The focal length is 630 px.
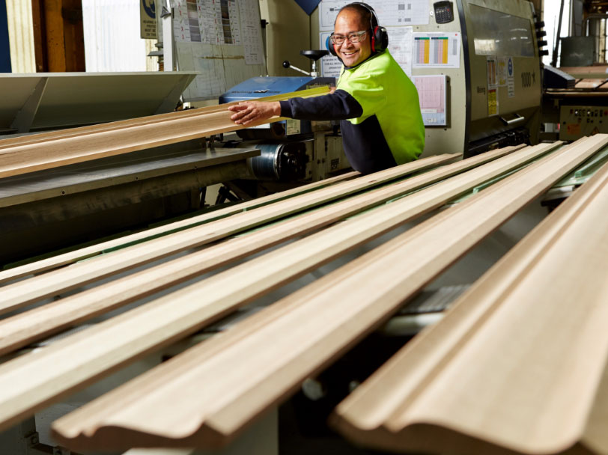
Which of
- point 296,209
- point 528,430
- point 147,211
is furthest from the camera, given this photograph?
point 147,211

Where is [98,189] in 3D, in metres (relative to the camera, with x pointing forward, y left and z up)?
(1.95, 0.64, 0.12)

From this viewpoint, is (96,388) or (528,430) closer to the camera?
(528,430)

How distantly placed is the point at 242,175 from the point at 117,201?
66 centimetres

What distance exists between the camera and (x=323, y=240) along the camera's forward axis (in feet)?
3.18

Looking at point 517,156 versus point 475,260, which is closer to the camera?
point 475,260

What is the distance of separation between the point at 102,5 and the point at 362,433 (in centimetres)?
558

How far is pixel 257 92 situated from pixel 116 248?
5.83 ft

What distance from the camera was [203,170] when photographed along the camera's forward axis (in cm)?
233

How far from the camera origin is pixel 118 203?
2004mm

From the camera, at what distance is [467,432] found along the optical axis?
0.38 meters

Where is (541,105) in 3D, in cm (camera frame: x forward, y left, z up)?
(465, -176, 90)

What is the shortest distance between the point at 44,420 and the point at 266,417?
2.30 ft

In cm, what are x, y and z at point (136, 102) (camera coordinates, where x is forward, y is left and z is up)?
(268, 71, 53)

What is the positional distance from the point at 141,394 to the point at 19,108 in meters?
2.06

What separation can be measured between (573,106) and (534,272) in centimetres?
436

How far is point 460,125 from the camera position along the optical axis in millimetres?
3250

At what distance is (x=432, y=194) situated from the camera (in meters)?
1.36

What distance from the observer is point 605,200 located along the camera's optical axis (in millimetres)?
1109

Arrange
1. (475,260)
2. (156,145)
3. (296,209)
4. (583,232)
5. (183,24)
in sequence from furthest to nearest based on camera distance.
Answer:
(183,24)
(156,145)
(296,209)
(475,260)
(583,232)

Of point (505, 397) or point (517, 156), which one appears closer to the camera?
point (505, 397)

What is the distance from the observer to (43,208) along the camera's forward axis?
1.76 m

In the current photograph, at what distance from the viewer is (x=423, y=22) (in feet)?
10.6
